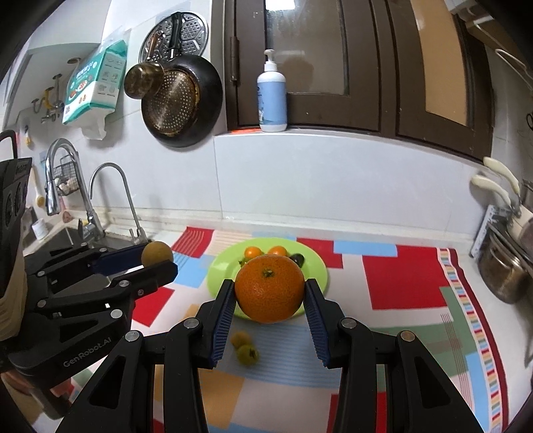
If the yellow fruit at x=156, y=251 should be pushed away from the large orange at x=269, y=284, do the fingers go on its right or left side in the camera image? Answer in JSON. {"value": "right"}
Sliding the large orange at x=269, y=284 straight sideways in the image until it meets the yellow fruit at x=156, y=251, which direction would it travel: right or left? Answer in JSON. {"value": "left"}
